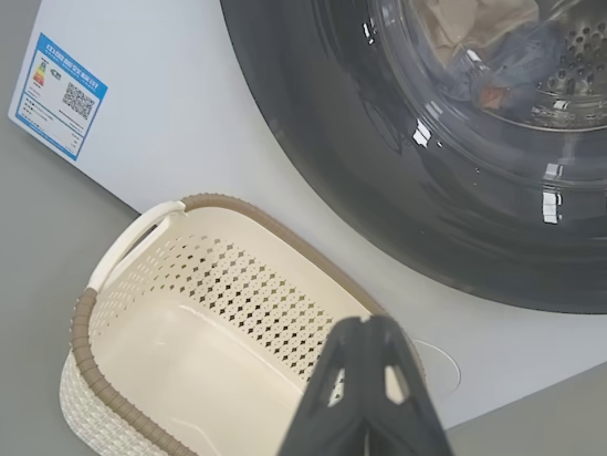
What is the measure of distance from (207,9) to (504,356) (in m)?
0.408

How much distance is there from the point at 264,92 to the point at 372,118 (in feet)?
0.254

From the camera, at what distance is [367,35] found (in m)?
0.367

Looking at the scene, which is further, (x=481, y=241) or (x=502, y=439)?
(x=502, y=439)

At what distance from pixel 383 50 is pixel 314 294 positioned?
244mm

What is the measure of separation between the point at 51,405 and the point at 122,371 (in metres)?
0.063

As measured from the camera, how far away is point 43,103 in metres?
0.511

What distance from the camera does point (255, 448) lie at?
510mm

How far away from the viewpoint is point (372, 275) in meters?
0.504

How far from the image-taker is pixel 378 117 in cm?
37.7

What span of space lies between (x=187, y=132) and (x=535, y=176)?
0.289 metres

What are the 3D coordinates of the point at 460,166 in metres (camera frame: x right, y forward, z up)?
(0.116, 0.387, 0.045)

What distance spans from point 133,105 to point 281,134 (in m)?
0.151

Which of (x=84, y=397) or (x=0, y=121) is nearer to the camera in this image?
(x=84, y=397)

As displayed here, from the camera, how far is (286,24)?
35.3 cm

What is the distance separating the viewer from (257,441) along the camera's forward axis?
0.514 meters

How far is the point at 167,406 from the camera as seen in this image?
19.37 inches

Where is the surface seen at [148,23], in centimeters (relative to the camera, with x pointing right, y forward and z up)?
(-11.5, 42.3, 15.3)

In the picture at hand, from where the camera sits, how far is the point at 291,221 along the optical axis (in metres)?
0.497

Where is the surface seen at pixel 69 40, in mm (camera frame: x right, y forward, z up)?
(-186, 459, 150)
